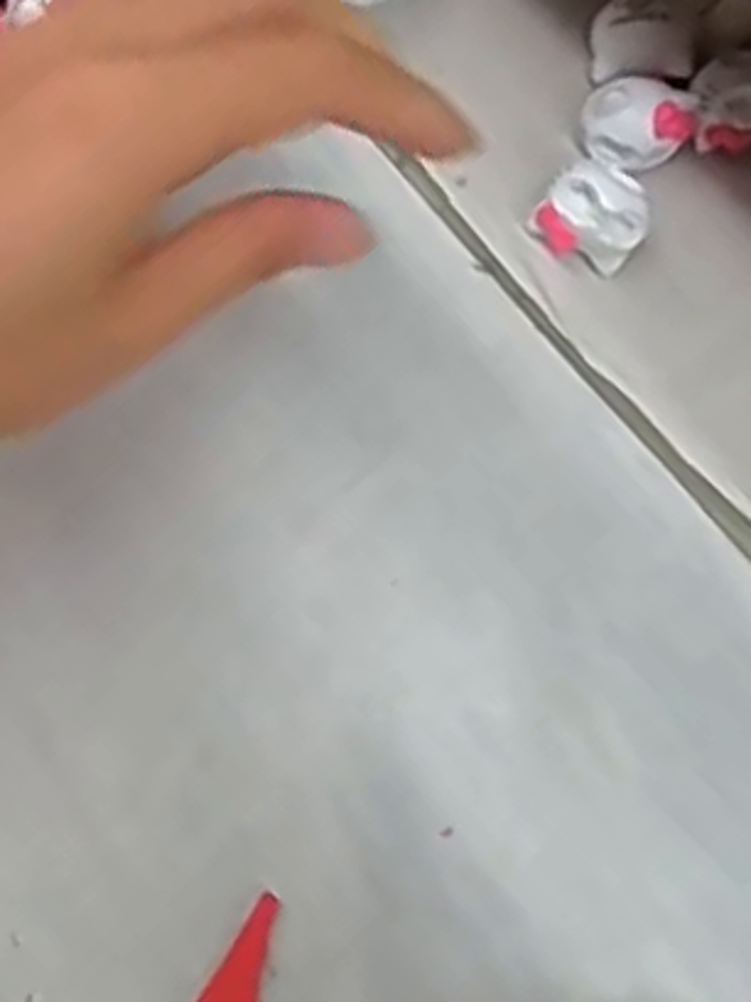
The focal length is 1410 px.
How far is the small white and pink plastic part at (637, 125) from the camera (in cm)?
35.1
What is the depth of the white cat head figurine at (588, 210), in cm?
34.1
